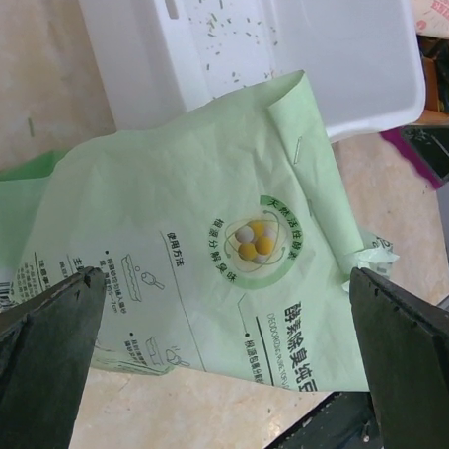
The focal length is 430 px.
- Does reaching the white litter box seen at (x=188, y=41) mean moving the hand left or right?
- left
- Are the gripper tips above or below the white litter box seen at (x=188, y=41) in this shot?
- below
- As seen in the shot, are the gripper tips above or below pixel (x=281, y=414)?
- above
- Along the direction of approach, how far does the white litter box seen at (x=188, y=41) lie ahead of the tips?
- 6.0 inches
